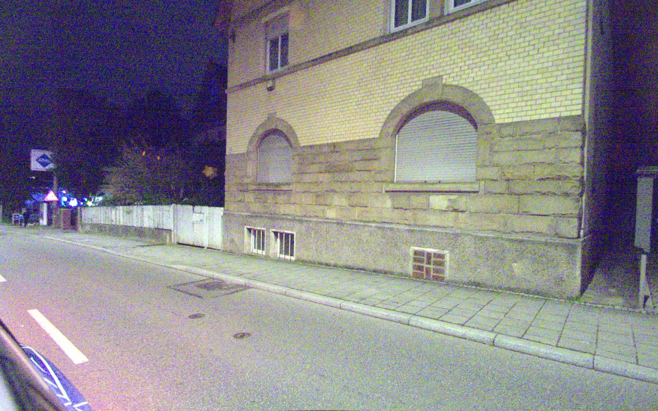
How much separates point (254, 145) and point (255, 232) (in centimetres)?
251

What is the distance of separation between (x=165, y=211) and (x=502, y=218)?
1229 centimetres

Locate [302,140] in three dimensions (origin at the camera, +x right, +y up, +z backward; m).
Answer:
(-0.55, 1.59, -8.70)

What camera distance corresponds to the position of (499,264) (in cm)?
553

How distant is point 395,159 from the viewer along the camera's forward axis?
709 cm

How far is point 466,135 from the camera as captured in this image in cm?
623

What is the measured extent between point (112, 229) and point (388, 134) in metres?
16.3

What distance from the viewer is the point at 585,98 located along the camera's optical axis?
4920 millimetres

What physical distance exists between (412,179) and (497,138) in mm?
1742

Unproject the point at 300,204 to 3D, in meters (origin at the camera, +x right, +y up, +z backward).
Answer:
(-0.60, -0.02, -8.73)

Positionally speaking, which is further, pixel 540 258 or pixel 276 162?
pixel 276 162

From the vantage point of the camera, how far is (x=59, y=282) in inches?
278

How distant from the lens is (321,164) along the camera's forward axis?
8.24 m

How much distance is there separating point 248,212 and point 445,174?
587 cm

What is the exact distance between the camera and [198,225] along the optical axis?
12.2 meters

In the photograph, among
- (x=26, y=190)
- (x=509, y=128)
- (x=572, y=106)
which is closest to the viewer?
(x=572, y=106)

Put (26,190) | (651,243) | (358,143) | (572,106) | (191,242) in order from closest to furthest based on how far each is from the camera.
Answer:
1. (572,106)
2. (358,143)
3. (651,243)
4. (191,242)
5. (26,190)

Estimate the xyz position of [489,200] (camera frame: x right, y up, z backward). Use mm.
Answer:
(2758, 65, -5703)

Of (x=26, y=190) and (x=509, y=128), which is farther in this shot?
(x=26, y=190)

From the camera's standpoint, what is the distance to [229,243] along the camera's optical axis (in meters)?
10.8

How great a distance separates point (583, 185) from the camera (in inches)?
195

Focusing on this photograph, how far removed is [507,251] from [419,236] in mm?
1501

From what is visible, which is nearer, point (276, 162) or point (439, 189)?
point (439, 189)
